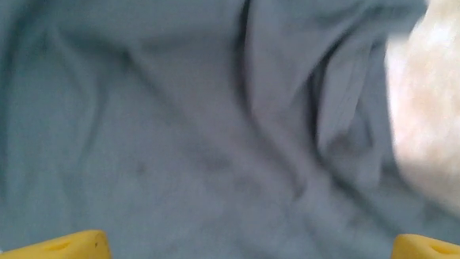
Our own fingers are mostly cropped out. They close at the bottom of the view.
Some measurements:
How far apart sideways are the gripper tips and the t-shirt at column 199, row 140, and in what direction, in inches? No need to be exact. Spell it out. Answer: Left: two inches
how much further forward from the jaw tips to the t-shirt at column 199, row 140
I need it in inches. No need to be exact. Spell it out. Answer: Eight inches
